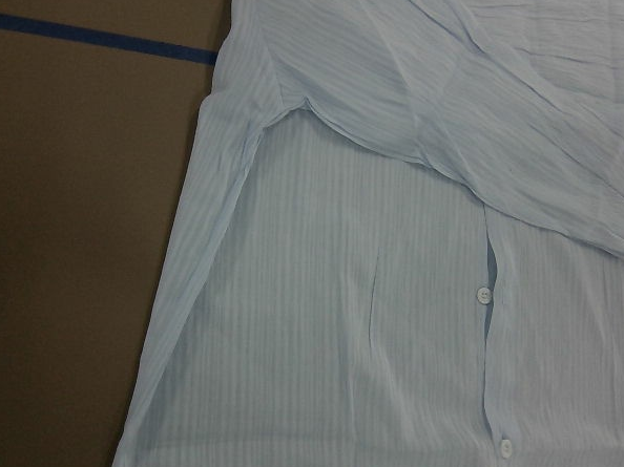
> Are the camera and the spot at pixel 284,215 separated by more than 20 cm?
Yes
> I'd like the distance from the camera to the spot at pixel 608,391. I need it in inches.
Roughly 15.6 in from the viewpoint.
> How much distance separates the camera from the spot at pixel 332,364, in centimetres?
The spot at pixel 332,364 sits about 32.6 cm away.
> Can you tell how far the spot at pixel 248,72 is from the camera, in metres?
The depth is 0.331 m.
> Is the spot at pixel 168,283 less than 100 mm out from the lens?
No
